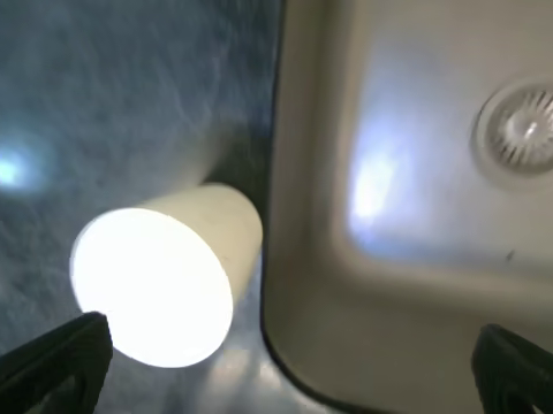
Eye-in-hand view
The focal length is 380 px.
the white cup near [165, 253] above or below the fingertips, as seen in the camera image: Above.
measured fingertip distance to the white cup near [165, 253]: 0.07 metres.
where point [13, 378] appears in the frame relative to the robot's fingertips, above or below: Below.
